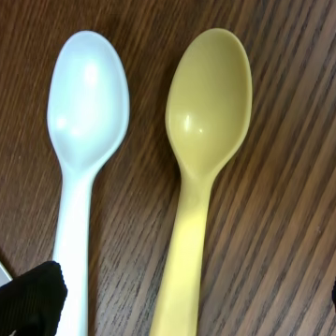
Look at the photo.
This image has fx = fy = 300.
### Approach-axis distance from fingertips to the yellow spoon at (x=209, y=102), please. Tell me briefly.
The gripper's remaining advance to be level with the yellow spoon at (x=209, y=102) is 4.6 cm.

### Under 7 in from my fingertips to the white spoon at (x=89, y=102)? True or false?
true

